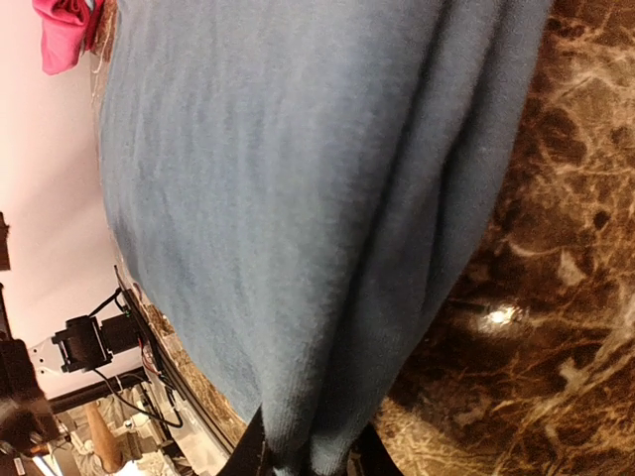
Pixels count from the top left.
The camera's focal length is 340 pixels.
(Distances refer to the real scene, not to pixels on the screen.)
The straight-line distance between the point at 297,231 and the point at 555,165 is 5 centimetres.
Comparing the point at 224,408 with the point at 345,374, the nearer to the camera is the point at 345,374.
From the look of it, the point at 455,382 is 8 centimetres from the camera.
